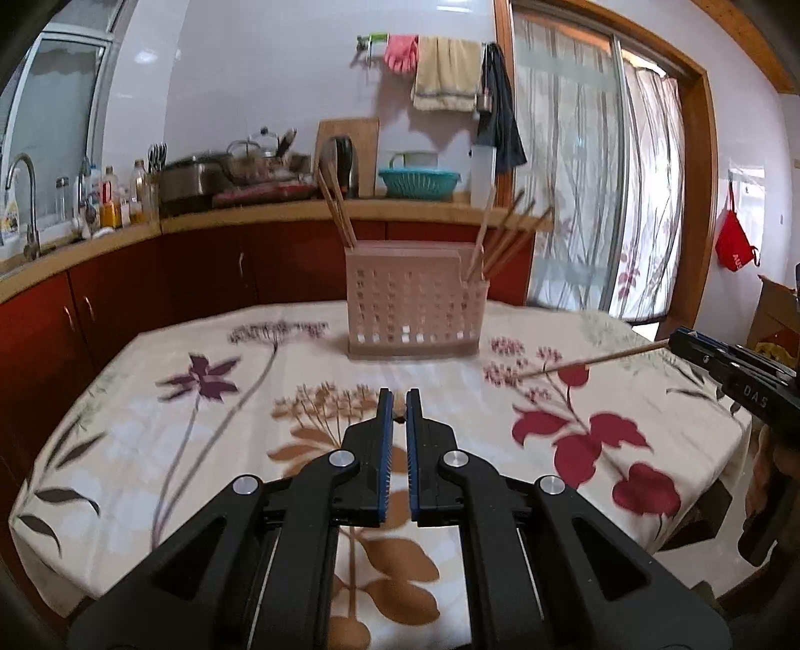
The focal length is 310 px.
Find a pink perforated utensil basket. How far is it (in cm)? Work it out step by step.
Location: (412, 303)
Edges: (347, 299), (486, 299)
Size in the image = 486 - 347 = 139 px
Physical size ≈ 17.8 cm
Distance = focal length · physical size / size in the image = 310 · 17.8 / 139 = 39.7 cm
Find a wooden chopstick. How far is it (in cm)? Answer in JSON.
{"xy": [565, 366], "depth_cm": 39.7}
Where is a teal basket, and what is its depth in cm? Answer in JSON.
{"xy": [420, 183], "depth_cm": 93.4}
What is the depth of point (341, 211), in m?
0.34
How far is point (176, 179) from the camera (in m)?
0.79
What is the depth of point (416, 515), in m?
0.07
